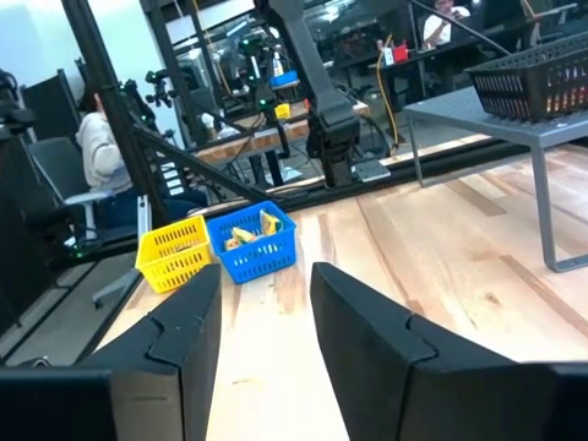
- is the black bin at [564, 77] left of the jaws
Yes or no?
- no
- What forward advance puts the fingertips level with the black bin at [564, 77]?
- 26.9 centimeters
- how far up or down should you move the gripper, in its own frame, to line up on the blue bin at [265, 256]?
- down by 18.3 centimeters
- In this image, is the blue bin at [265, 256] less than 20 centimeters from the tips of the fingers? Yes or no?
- no
